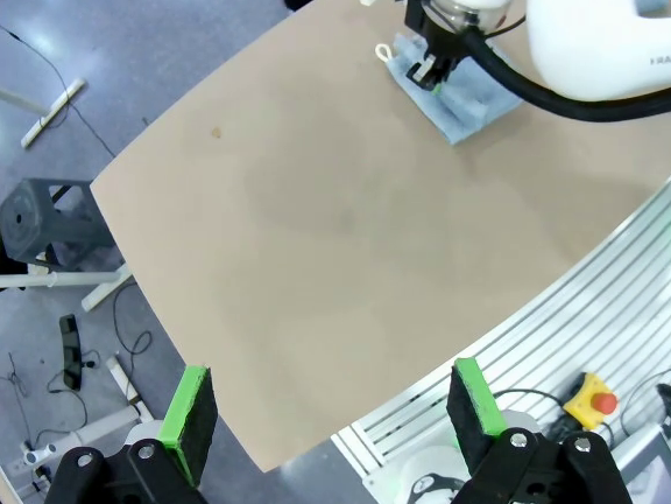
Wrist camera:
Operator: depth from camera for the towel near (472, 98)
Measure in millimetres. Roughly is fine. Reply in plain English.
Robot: Looking through the camera, the towel near (472, 98) is about 585 millimeters away.
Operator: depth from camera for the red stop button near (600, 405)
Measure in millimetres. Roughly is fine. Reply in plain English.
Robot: Looking through the camera, the red stop button near (600, 405) is about 581 millimeters away.
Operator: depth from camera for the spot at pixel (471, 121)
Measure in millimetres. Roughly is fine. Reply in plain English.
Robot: Looking through the camera, the spot at pixel (471, 121) is about 584 millimeters away.
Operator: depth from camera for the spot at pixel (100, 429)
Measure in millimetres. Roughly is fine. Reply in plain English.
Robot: Looking through the camera, the spot at pixel (100, 429) is about 1292 millimeters away.
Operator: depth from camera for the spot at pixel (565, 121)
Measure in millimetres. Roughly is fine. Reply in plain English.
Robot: Looking through the camera, the spot at pixel (565, 121) is about 570 millimeters away.
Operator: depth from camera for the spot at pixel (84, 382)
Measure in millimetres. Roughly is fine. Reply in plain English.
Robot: Looking through the camera, the spot at pixel (84, 382) is about 1670 millimeters away.
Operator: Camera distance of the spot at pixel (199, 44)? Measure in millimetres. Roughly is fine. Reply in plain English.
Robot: Relative to the camera, the spot at pixel (199, 44) sits at a depth of 1650 millimeters.
